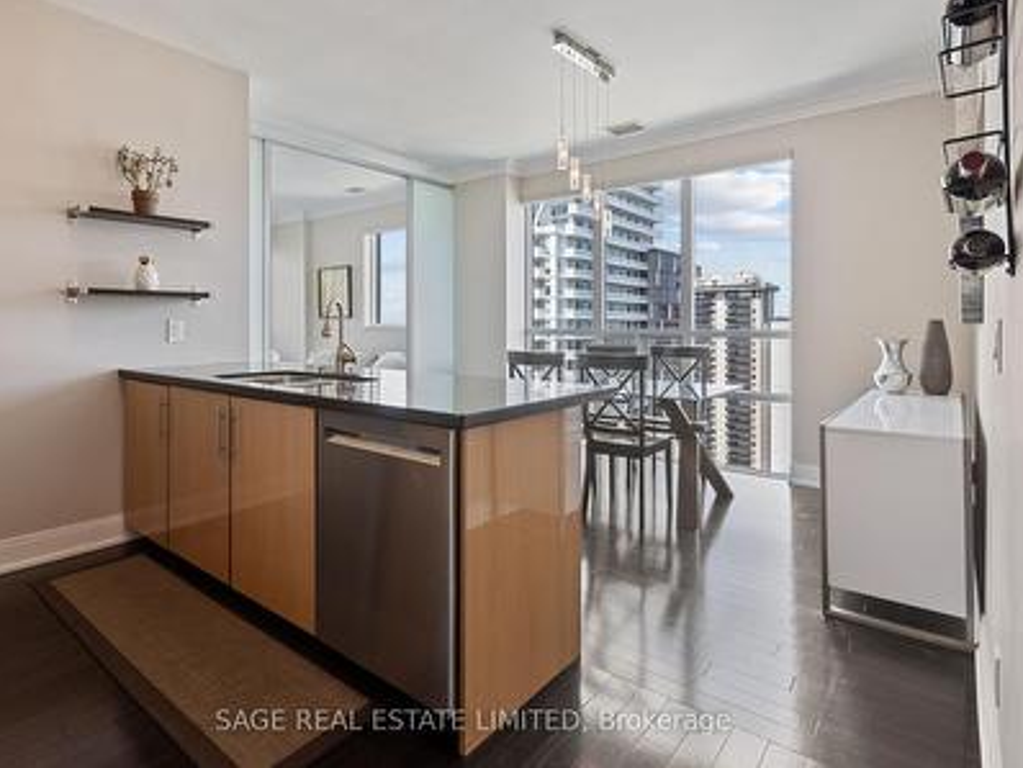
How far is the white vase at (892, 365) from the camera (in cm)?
345.9
